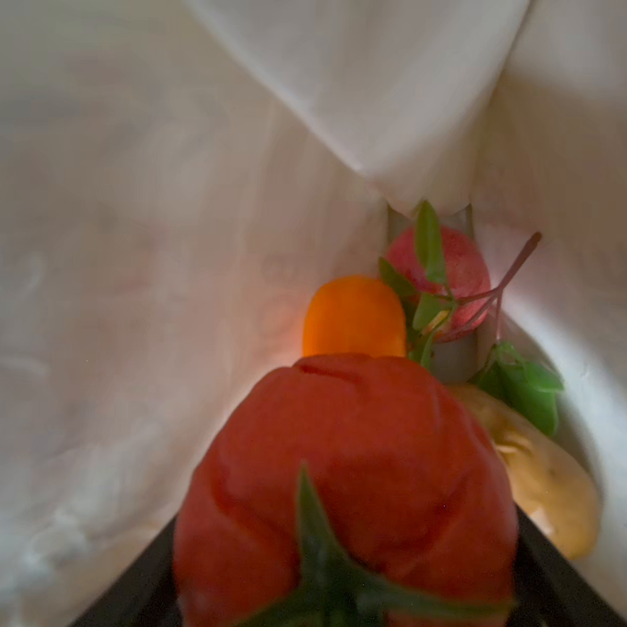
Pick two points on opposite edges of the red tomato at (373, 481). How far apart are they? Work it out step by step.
Real size ≈ 6.7 cm
Edge pixels: (185, 498), (504, 470)
Size in the image = √((504 - 185)² + (498 - 470)²) = 320 px
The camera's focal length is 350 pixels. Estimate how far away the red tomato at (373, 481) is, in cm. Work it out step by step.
Depth = focal length × real size / size in the image = 350 × 6.7 / 320 = 7.3 cm
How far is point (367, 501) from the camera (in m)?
0.06
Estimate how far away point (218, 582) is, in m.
0.06
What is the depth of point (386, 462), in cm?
6.7
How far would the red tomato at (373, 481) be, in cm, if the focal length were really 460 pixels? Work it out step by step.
Depth = focal length × real size / size in the image = 460 × 6.7 / 320 = 9.6 cm
